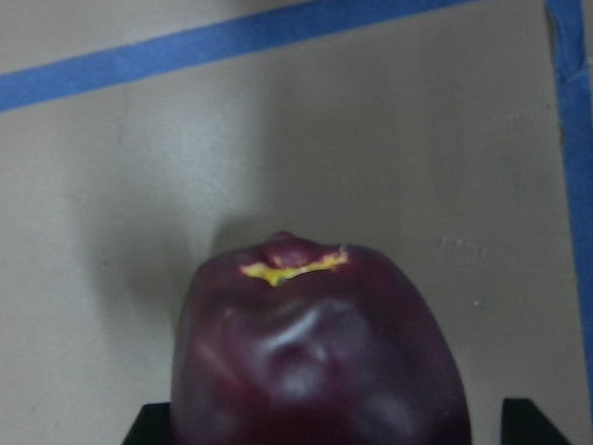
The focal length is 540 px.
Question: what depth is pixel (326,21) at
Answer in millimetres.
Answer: 153 mm, roughly.

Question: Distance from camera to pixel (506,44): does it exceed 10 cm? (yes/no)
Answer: Yes

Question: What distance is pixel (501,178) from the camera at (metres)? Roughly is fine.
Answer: Approximately 0.16 m.

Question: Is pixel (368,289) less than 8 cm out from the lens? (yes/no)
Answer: No

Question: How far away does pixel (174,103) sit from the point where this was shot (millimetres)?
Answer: I'd estimate 157 mm.

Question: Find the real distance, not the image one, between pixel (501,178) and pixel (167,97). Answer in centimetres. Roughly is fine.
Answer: That's roughly 10 cm.

